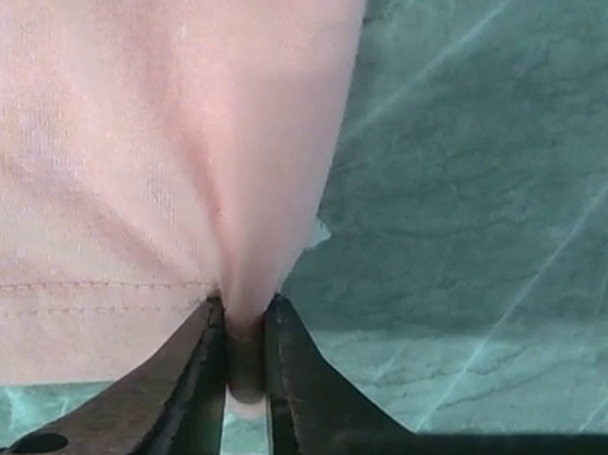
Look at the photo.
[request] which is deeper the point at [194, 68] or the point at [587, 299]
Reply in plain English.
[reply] That's the point at [587, 299].
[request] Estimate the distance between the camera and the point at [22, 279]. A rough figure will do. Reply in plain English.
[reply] Roughly 0.14 metres.
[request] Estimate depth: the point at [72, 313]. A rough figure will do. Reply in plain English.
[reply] 0.15 metres.
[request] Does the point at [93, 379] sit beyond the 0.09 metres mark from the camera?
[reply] yes
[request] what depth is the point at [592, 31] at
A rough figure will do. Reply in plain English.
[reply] Roughly 0.11 metres from the viewpoint.
